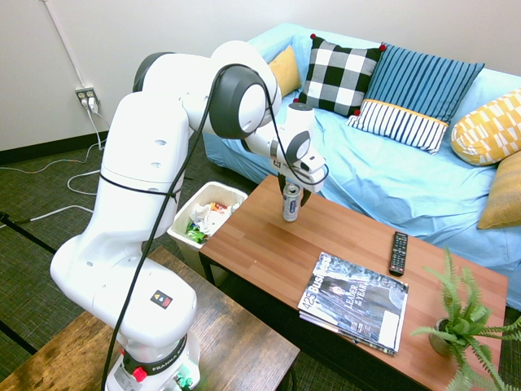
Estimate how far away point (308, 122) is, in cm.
86.6
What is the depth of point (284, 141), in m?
0.818
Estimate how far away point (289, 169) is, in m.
1.016
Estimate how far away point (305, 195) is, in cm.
102.6
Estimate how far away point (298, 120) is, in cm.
84.2
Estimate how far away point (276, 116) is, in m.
0.647
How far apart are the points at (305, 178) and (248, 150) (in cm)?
20.5
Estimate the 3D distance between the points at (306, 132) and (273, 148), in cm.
9.9
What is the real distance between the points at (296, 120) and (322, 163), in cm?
16.7
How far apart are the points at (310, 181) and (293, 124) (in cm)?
20.3
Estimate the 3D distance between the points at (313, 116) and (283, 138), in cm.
12.2
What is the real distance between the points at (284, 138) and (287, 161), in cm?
6.1
